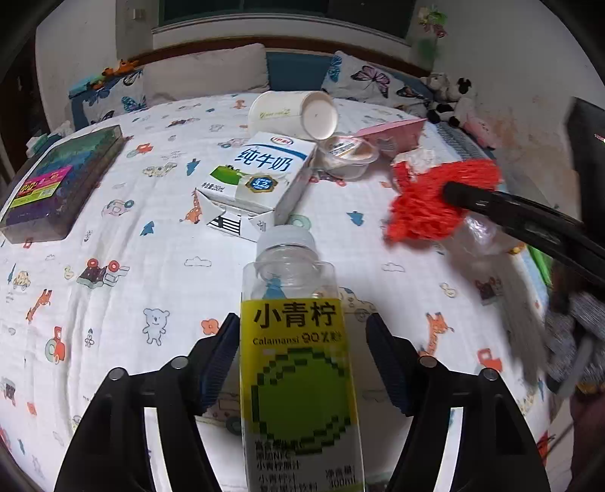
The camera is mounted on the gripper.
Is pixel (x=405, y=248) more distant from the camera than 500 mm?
Nope
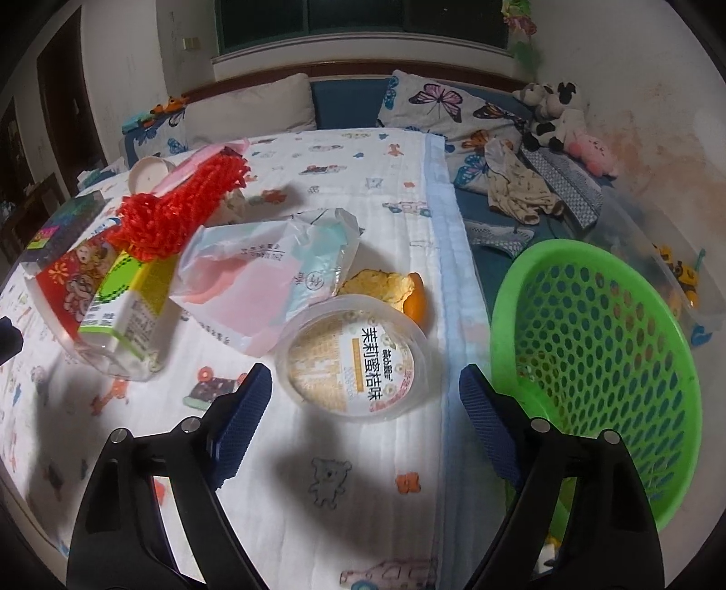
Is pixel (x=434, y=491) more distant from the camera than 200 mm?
Nope
